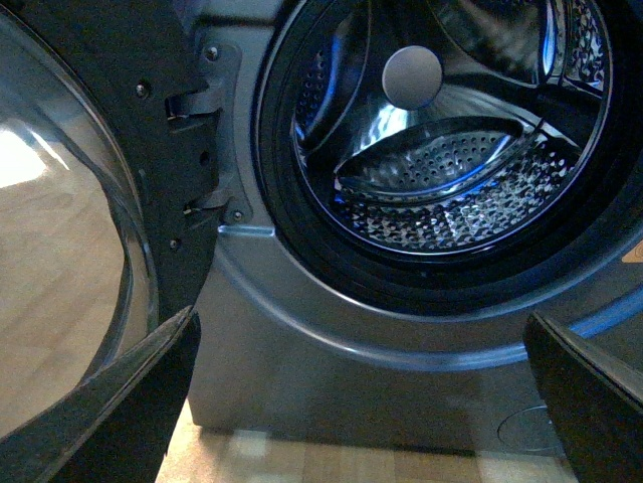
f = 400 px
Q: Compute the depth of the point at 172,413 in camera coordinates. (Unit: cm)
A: 8.6 cm
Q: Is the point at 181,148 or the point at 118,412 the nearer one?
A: the point at 118,412
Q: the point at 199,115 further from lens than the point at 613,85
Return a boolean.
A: false
